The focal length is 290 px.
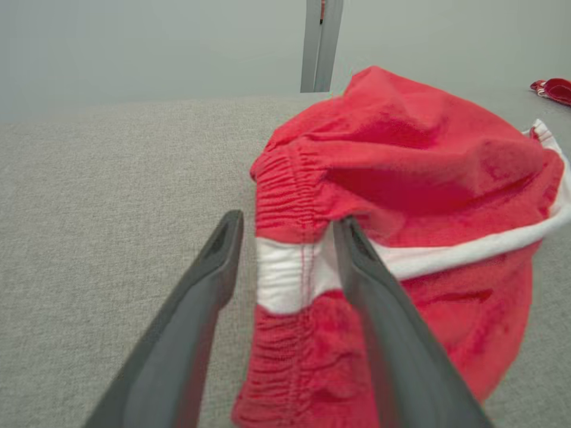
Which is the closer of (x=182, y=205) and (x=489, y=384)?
(x=489, y=384)

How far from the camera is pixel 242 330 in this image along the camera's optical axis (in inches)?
6.11

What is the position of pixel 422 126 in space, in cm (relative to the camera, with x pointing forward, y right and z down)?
(14.1, 6.6, -4.3)

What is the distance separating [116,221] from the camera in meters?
0.200

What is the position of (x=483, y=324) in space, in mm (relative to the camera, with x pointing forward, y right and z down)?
(155, 105, 59)

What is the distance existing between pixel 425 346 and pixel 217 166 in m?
0.215

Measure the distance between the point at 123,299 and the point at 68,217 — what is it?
0.287ft

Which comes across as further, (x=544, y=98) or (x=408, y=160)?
(x=544, y=98)

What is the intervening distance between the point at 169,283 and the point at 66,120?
0.882 ft

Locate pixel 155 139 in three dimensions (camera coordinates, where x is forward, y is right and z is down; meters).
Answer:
(0.276, -0.126, -0.072)

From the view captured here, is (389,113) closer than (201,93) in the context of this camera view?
Yes

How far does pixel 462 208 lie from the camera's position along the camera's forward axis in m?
0.155

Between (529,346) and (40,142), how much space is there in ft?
1.377

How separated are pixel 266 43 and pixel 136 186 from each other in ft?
1.678

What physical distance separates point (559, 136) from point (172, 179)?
1.388ft

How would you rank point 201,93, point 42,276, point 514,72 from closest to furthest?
point 42,276, point 201,93, point 514,72

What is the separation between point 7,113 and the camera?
570mm

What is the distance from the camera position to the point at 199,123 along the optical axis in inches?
11.95

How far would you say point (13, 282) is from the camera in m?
0.165

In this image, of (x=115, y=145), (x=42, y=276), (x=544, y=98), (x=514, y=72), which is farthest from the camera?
(x=514, y=72)

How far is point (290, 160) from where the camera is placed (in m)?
0.115

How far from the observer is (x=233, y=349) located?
14.9cm

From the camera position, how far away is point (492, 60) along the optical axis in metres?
0.738
